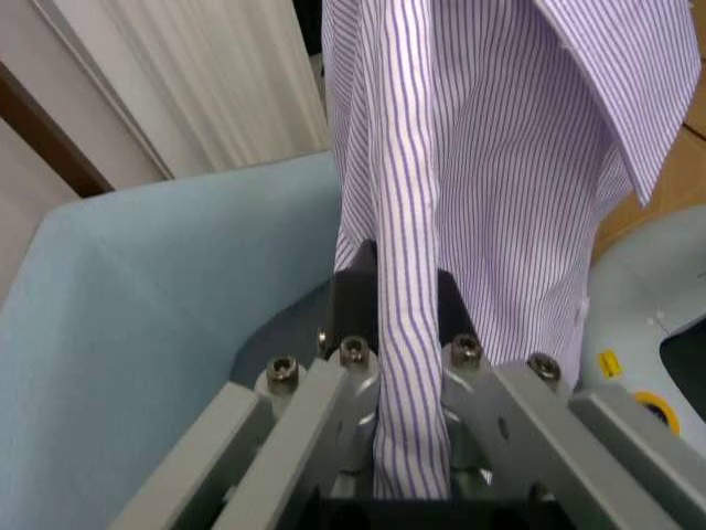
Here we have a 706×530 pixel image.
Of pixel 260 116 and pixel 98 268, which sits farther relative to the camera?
pixel 260 116

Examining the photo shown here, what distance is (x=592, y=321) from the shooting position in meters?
0.76

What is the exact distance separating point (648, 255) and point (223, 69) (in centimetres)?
112.5

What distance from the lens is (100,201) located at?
23.26 inches

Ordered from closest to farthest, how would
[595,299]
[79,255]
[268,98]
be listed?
[79,255] → [595,299] → [268,98]

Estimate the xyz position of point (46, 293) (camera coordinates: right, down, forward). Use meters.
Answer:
(-0.421, 0.026, 0.495)

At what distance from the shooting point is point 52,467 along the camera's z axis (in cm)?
40.7

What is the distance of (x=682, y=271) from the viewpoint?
75.2 centimetres

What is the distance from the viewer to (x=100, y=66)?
87.3 cm

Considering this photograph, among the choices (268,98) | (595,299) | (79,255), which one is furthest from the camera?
(268,98)

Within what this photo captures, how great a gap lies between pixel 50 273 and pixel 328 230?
0.43 metres

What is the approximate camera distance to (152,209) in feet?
1.95

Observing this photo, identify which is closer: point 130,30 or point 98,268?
point 98,268

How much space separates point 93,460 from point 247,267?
0.32m

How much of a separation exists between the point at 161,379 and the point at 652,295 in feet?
3.17

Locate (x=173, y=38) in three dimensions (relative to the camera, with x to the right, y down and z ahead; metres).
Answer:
(-0.454, -0.444, 0.918)

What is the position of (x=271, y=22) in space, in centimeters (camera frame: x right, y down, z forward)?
(-22.2, -52.2, 101.5)

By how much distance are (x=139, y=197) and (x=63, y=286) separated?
0.15 metres

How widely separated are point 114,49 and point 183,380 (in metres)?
0.66

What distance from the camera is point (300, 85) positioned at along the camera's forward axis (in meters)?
1.16

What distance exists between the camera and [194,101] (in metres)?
1.03

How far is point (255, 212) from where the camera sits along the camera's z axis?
629mm

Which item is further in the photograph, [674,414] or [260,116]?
[260,116]
